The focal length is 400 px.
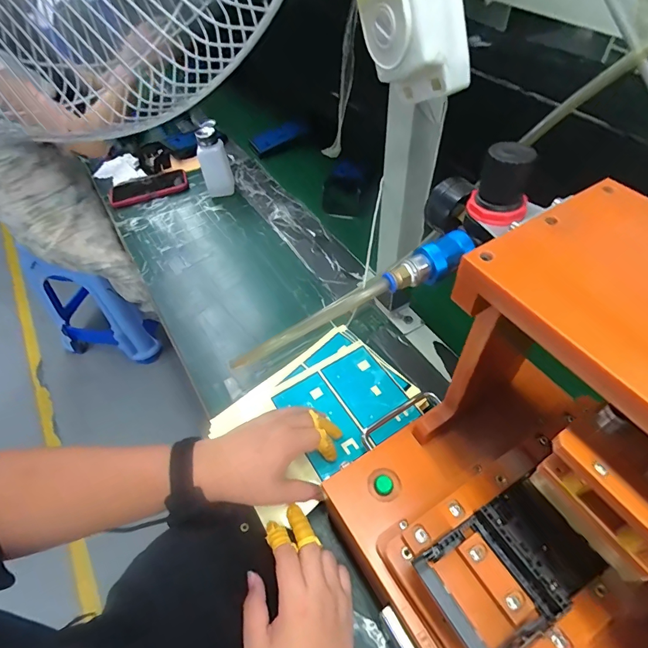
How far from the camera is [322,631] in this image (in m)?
0.361

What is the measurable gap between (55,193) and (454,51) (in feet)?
3.490

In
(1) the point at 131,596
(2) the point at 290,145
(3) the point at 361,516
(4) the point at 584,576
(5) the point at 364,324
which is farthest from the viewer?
(2) the point at 290,145

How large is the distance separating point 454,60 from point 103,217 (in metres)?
1.070

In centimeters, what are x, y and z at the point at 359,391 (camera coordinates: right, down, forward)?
(4.6, 8.6, 52.1)

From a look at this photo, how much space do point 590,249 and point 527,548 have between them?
221 millimetres

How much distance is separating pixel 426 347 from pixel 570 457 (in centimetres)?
39.8

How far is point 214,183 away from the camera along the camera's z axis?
838mm

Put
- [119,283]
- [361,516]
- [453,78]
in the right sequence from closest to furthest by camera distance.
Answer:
[453,78] → [361,516] → [119,283]

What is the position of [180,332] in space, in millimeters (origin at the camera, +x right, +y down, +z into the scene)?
(-237, 14, 670)

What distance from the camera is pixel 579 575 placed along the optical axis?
28.5 cm

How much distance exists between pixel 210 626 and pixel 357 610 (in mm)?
160

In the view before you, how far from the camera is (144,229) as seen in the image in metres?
0.823

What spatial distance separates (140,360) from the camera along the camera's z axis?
58.37 inches

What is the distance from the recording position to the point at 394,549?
1.025 feet

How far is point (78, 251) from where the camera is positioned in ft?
3.640

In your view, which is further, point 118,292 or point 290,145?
point 118,292

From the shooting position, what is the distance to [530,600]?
27.7 cm

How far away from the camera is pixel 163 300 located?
696 millimetres

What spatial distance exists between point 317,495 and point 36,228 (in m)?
1.075

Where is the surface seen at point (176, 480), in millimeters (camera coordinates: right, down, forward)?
(-140, 149, 386)

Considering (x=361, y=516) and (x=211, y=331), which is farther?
(x=211, y=331)

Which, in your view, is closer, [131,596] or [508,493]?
[508,493]
